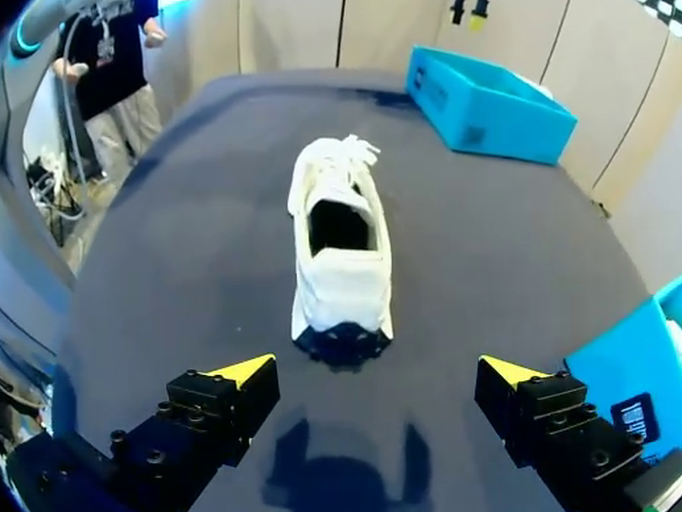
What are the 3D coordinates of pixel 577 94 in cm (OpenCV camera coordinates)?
(161.9, -119.0, 117.5)

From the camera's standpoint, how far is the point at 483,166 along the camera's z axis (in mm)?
447

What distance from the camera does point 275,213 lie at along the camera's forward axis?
0.350 m

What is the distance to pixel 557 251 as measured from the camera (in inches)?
12.81

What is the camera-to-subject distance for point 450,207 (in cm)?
36.8

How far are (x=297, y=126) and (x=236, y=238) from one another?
0.979ft

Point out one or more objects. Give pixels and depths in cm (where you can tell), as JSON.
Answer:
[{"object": "tongue", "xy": [331, 190], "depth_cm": 22.2}, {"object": "shoe", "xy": [341, 246]}]

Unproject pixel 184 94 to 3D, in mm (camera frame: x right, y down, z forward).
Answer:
(-1271, -1239, 1646)

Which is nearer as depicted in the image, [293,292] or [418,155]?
[293,292]

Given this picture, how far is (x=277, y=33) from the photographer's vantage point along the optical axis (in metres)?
1.302

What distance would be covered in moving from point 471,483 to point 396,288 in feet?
0.697

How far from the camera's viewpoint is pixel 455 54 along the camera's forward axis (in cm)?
58.8

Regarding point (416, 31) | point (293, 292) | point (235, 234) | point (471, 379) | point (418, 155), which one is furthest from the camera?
point (416, 31)

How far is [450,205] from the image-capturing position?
1.222 ft

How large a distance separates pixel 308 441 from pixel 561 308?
32.8 cm

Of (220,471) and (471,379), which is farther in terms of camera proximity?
(471,379)

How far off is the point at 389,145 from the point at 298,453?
0.472 metres

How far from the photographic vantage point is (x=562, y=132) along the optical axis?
1.368ft
